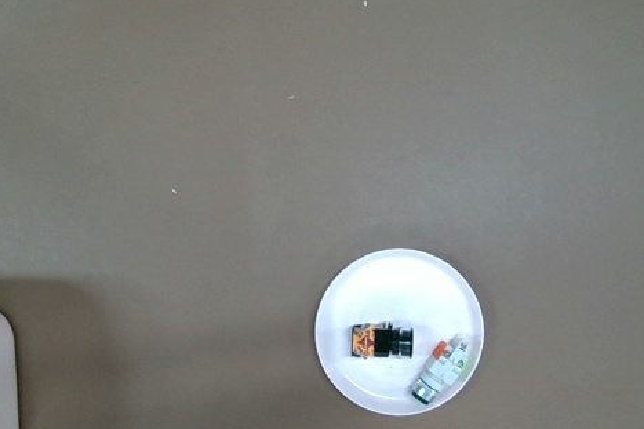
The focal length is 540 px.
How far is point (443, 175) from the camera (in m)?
0.587
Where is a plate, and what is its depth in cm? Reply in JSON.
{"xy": [404, 287], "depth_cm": 59.7}
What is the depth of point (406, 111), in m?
0.583
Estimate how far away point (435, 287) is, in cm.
59.5
